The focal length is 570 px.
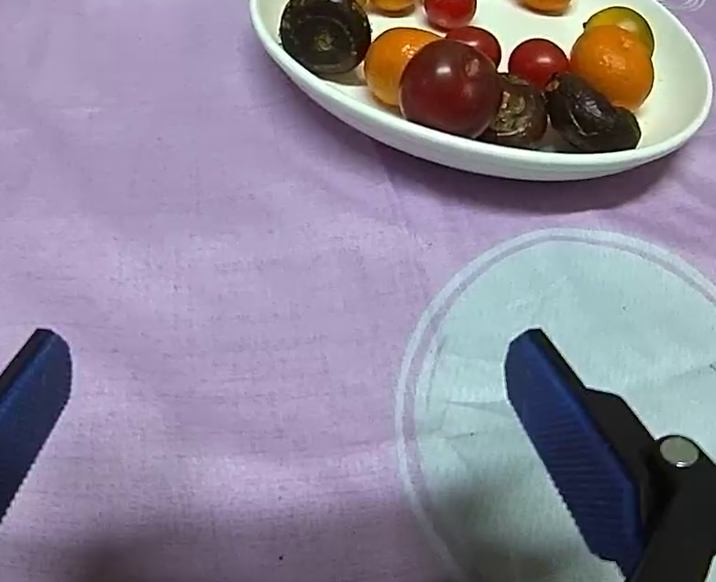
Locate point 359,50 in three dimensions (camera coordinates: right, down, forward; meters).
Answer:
(0.002, -0.107, 0.236)

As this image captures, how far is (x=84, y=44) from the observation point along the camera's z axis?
0.278 metres

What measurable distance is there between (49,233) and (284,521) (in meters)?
0.142

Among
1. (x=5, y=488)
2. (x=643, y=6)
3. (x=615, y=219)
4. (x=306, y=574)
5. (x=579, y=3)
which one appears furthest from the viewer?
(x=579, y=3)

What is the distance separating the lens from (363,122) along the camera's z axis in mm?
208

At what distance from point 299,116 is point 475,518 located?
0.188 m

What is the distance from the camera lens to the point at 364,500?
6.18 inches

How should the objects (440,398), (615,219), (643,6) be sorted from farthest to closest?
(643,6), (615,219), (440,398)

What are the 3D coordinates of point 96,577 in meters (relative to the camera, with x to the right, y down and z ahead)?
(-0.069, 0.086, 0.134)

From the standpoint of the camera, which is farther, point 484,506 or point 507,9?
point 507,9

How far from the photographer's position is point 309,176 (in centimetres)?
22.9

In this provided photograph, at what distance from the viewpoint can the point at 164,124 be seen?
0.242 meters

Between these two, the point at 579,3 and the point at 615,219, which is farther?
the point at 579,3

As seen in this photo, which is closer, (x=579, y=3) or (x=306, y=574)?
(x=306, y=574)

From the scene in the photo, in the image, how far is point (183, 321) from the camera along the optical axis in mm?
186

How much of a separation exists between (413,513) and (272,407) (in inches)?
2.13

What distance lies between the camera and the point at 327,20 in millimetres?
227

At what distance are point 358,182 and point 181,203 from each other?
2.87 inches

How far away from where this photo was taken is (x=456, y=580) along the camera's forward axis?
14.4 centimetres

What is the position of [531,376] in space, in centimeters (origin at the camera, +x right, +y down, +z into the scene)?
(3.5, 1.8, 11.1)

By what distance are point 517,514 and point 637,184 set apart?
165 mm

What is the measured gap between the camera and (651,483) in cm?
7.5

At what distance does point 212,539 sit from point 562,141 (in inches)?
8.11
